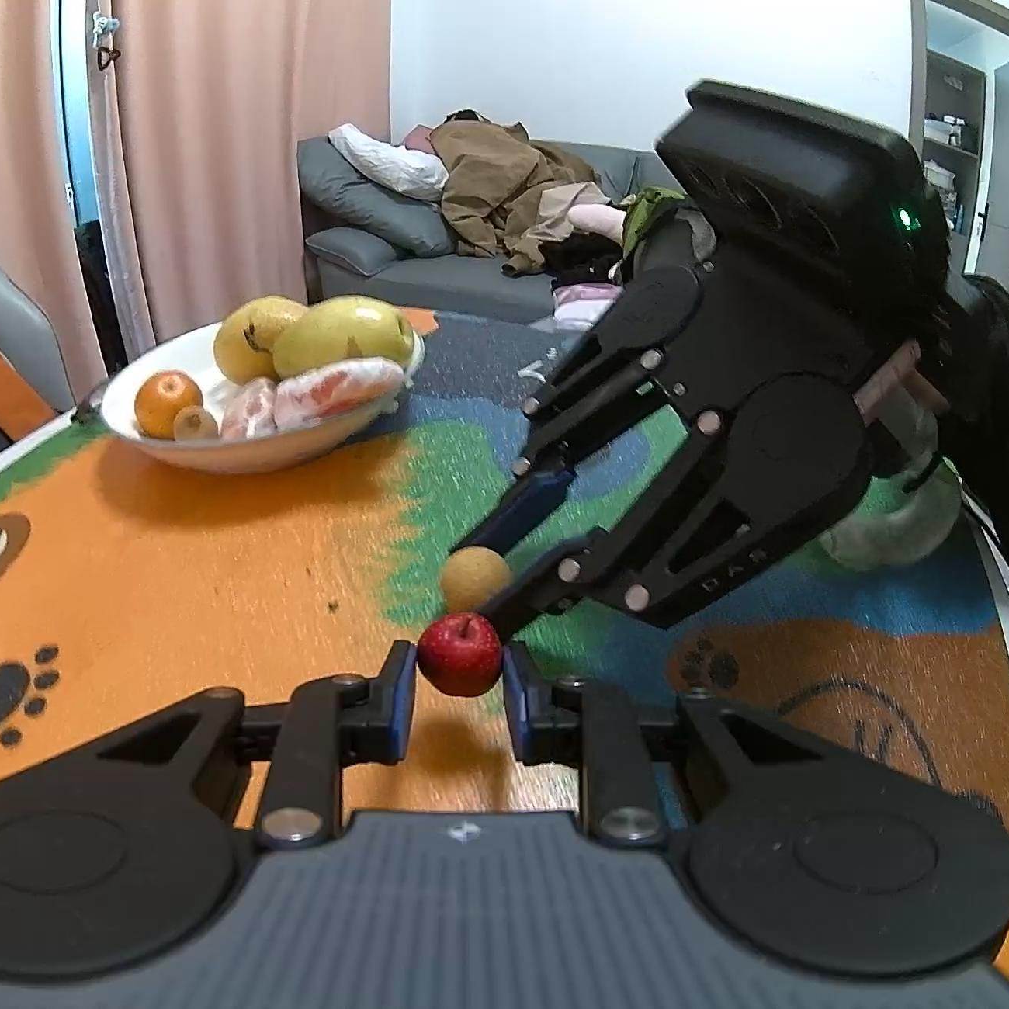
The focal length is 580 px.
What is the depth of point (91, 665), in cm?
19.4
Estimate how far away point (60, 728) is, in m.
0.17
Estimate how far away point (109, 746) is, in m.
0.07
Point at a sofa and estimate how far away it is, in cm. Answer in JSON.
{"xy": [436, 257], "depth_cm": 195.0}
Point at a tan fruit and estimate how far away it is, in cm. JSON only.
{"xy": [476, 579], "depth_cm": 20.2}
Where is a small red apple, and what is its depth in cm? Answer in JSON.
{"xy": [459, 654], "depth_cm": 15.0}
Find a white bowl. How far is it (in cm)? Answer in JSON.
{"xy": [119, 396], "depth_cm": 31.0}
